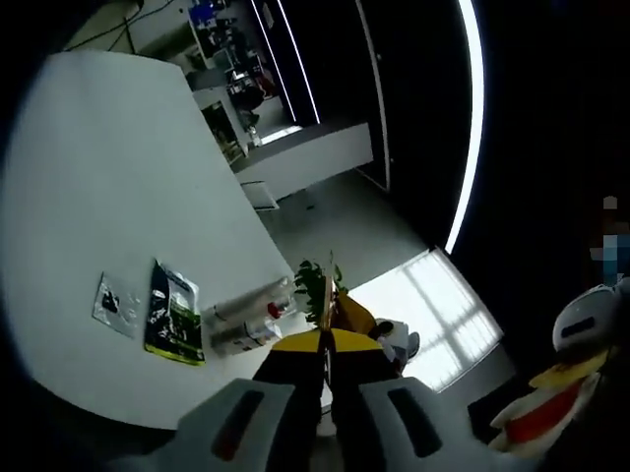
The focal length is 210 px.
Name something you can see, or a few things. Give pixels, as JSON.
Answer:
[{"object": "white table", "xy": [89, 177]}]

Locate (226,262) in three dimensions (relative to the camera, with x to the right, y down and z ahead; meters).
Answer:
(-0.267, 0.077, 0.559)

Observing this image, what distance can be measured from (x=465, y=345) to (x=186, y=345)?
2788 millimetres

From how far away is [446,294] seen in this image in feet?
7.606

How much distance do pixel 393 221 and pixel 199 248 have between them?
3.264 m

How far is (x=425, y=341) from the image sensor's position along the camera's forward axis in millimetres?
2017

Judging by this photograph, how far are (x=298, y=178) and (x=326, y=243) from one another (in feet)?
3.613

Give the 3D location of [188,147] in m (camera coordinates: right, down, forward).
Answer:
(-0.434, -0.292, 0.548)

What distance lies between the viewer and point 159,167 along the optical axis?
351mm

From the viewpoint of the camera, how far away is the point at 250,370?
378 millimetres

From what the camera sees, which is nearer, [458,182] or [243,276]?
[243,276]

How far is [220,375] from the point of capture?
0.894 feet

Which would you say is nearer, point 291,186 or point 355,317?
point 355,317

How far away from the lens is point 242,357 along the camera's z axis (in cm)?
38.0

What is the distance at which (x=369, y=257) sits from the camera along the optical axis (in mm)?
2973

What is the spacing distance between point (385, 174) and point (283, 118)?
395.1cm

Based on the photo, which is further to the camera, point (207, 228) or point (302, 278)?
point (302, 278)

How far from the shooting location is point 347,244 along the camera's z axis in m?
3.178
